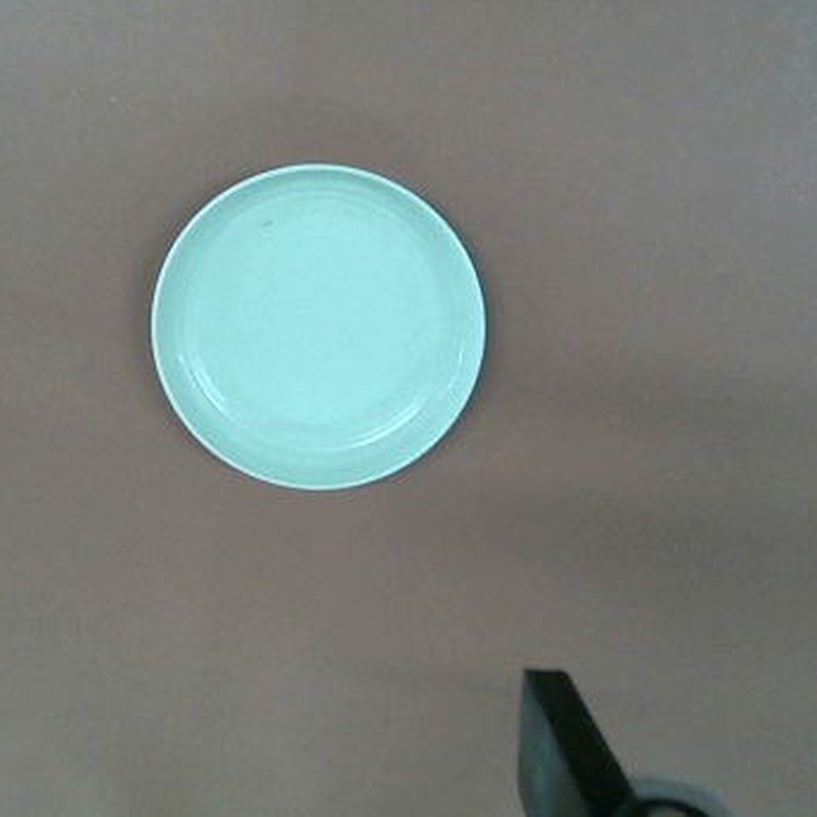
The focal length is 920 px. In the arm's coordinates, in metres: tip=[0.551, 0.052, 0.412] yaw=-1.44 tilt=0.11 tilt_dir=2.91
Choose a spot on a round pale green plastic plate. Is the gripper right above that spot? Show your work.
Round pale green plastic plate: pixel (318, 306)
Where the gripper would land: (321, 309)
Gap right in the image ≈ -0.002 m
Gap up in the image ≈ 0.002 m
Image right, in the arm's axes = (cos(yaw), sin(yaw)) = (cos(-1.44), sin(-1.44)) = (0.130, -0.991)
Image up, in the arm's axes = (-sin(yaw), cos(yaw)) = (0.991, 0.130)
Move = gap right × image right + gap up × image up = -0.002 × (0.130, -0.991) + 0.002 × (0.991, 0.130) = (0.002, 0.002) m
New position = tip + move = (0.551, 0.052) + (0.002, 0.002) = (0.553, 0.054) m
Length of the move = √(0.002² + 0.002²) = 0.003 m
Lined up (within 0.02 m)? 0.003 < 0.02, so yes
